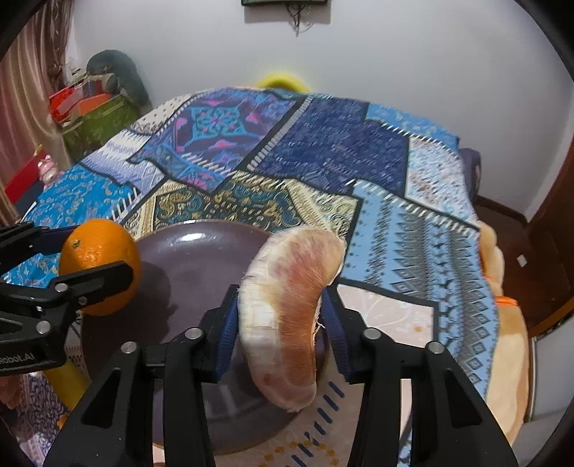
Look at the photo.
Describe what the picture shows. Black grippers reach over a patchwork-patterned cloth, with an orange fruit at the left one and a pale peeled piece of fruit at the other, above a round brown plate.
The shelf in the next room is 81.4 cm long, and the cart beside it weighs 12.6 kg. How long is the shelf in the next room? The shelf in the next room is 81.4 cm long.
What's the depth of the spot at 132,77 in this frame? The camera is 86.8 centimeters from the spot at 132,77.
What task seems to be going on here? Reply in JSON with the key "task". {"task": "moving fruit to or from a brown plate"}
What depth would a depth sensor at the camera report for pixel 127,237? 12.5 centimeters.
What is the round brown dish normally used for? Holding or serving food
